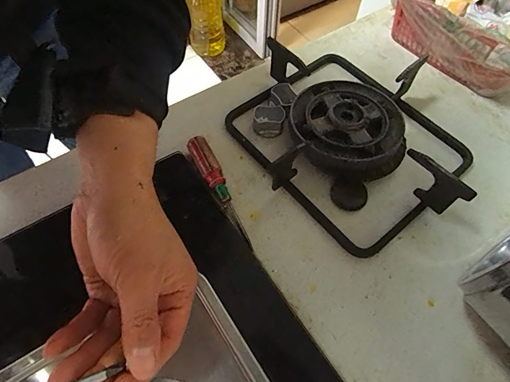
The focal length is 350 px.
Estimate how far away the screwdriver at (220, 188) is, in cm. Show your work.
Opposite edges: (192, 137), (252, 249)
Actual size parallel to the image plane ≈ 13.4 cm
Size in the image = sqrt((252 - 192)^2 + (249 - 137)^2) = 127 px
Distance = focal length * actual size / size in the image = 350 * 13.4 / 127 = 36.9 cm
